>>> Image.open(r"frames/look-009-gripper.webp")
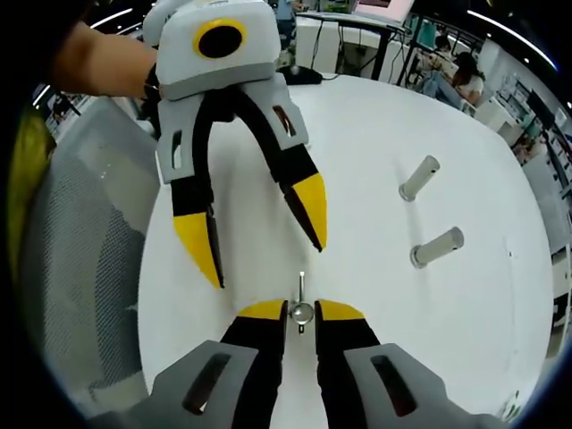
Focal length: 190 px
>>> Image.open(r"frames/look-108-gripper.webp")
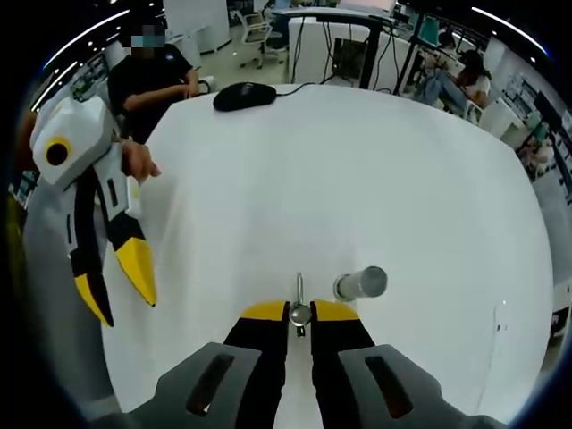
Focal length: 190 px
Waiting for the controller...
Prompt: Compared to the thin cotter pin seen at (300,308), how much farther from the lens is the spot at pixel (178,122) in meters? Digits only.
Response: 0.169

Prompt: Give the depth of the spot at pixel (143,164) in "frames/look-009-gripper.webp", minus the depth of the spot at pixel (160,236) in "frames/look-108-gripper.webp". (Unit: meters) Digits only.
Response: 0.043

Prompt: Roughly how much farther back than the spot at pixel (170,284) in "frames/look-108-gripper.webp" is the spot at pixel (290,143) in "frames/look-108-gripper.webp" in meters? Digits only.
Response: 0.076

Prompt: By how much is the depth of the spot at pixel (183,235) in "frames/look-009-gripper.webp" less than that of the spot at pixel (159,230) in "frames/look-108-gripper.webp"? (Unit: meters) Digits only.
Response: 0.088

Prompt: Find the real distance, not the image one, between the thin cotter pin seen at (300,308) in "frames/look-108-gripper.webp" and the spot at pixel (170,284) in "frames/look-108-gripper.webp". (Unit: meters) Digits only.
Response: 0.144

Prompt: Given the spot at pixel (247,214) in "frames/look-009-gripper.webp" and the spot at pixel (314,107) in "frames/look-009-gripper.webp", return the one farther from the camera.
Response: spot at pixel (314,107) in "frames/look-009-gripper.webp"

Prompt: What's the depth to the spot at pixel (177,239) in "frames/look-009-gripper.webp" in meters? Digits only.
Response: 0.177

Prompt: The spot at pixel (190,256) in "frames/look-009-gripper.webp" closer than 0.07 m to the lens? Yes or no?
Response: No

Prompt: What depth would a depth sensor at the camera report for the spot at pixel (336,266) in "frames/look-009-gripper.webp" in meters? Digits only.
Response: 0.171

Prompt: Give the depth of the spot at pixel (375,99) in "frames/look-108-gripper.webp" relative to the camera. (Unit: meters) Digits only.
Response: 0.294

